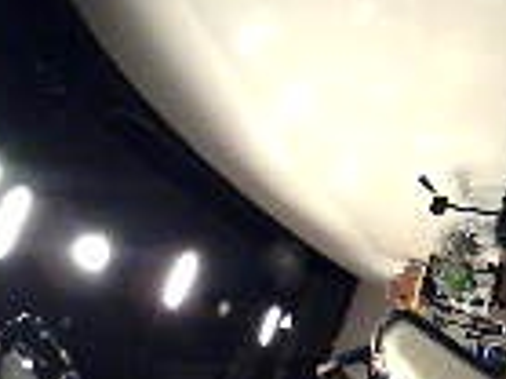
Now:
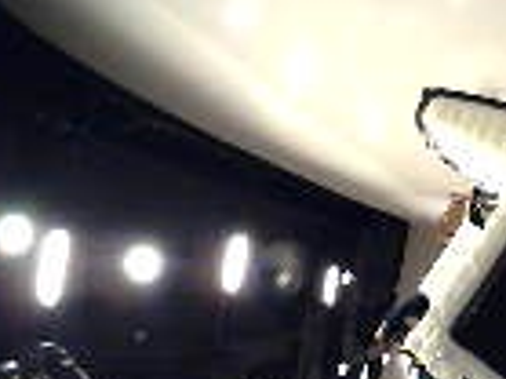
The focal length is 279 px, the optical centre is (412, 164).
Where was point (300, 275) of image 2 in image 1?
[241, 307]
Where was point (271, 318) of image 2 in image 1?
[202, 344]
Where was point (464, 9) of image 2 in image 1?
[455, 99]
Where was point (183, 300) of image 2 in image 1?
[122, 300]
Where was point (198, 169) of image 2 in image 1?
[166, 175]
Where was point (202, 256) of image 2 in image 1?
[150, 262]
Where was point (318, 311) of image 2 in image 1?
[251, 348]
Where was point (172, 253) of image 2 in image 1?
[123, 249]
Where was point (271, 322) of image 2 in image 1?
[201, 348]
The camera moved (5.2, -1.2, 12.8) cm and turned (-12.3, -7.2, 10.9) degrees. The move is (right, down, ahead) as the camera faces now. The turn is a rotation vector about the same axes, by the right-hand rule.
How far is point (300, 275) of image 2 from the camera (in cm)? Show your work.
In image 1: (241, 307)
Lens distortion: too large to triangulate
Depth ≈ 439.9 cm
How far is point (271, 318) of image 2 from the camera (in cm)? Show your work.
In image 1: (202, 344)
Lens distortion: too large to triangulate
Depth ≈ 377.0 cm
